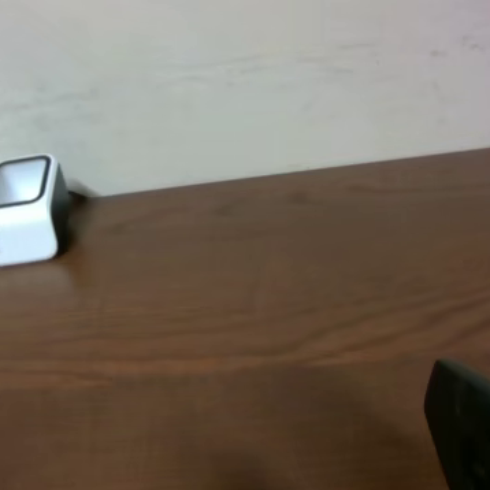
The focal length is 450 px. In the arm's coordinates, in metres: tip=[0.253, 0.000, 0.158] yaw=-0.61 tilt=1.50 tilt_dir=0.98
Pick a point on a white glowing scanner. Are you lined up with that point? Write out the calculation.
White glowing scanner: pixel (22, 214)
Spot straight below the gripper: below the picture
Gap right in the picture ≈ -0.199 m
Gap up in the picture ≈ 0.345 m
Picture right, in the arm's axes = (cos(yaw), sin(yaw)) = (cos(-0.61), sin(-0.61)) = (0.820, -0.573)
Picture up, in the arm's axes = (-sin(yaw), cos(yaw)) = (0.573, 0.820)
Move = gap right * picture right + gap up * picture up = -0.199 * (0.820, -0.573) + 0.345 * (0.573, 0.820) = (0.035, 0.397) m
Goal = tip + move = (0.253, 0.000) + (0.035, 0.397) = (0.288, 0.397) m
Distance to move = sqrt(0.035^2 + 0.397^2) = 0.399 m
Lined up (within 0.02 m)? 0.399 >= 0.02, so no
